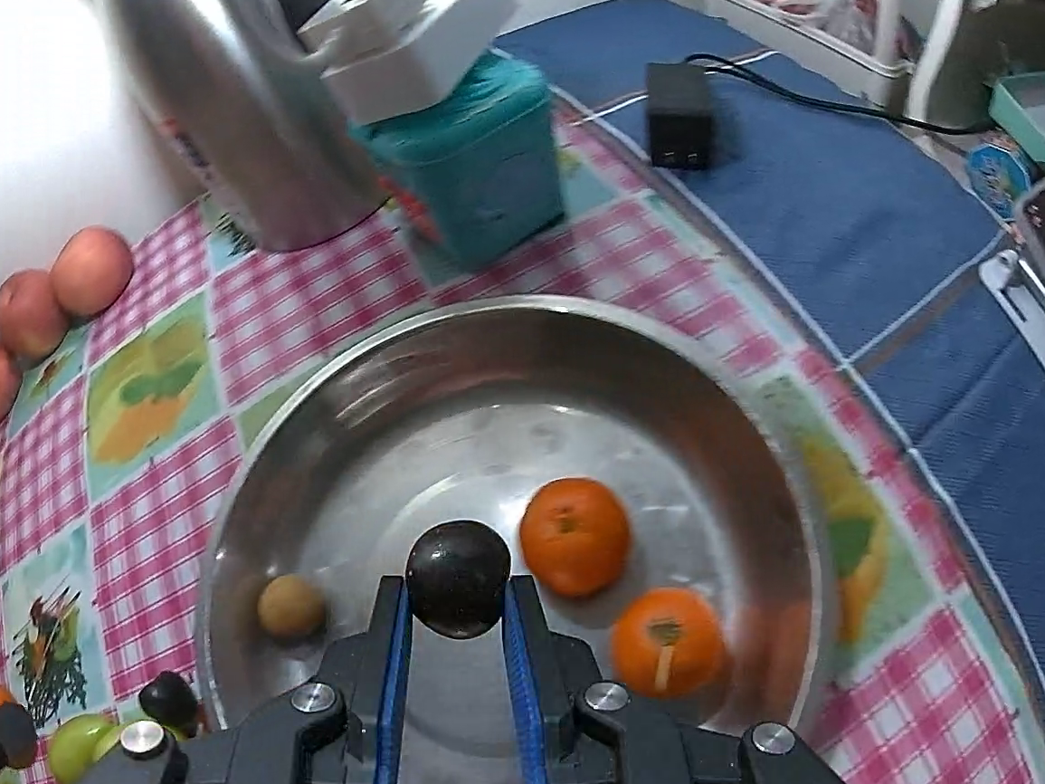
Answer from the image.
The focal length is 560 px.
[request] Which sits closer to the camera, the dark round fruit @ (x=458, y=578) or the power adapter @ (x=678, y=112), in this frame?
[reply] the dark round fruit
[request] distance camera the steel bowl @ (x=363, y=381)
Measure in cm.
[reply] 23.0 cm
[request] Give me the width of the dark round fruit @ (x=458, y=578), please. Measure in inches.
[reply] 0.9 in
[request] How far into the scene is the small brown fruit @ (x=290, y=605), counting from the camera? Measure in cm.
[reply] 20.3 cm
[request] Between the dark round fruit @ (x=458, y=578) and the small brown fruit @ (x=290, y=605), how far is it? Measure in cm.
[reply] 11.5 cm
